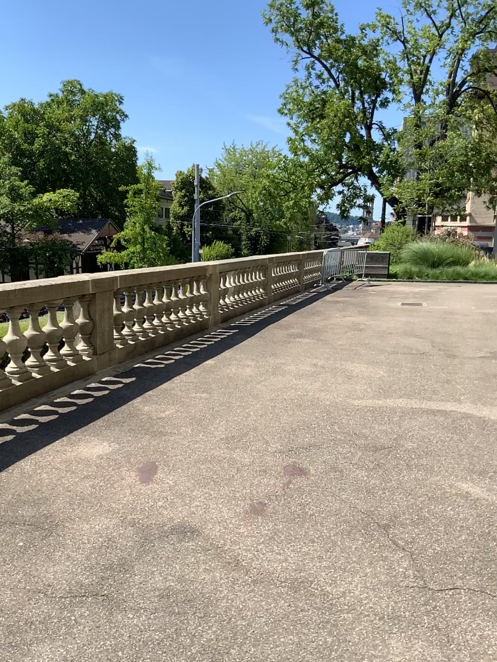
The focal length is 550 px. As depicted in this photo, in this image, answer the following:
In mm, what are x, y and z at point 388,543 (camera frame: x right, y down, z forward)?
(693, 1080, 2711)

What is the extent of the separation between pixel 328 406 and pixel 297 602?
272cm

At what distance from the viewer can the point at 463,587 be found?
2367 mm

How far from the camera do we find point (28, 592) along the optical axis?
237 cm

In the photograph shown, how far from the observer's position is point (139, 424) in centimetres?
453

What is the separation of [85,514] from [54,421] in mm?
1712

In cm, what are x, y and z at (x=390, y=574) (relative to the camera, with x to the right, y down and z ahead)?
(64, 112, 245)

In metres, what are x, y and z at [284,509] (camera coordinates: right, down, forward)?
(0.21, 1.03, 3.05)

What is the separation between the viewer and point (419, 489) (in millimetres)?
3293

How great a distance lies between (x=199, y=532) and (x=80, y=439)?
67.7 inches

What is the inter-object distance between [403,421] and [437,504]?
1.36 metres

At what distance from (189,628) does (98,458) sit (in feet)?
6.19

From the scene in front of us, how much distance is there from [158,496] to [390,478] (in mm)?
1436

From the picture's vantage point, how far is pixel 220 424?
178 inches

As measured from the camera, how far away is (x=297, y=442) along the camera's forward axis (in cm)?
408

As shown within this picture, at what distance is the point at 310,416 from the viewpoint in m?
4.67

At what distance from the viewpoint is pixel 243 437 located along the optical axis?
4207 mm

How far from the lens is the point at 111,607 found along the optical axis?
7.44ft
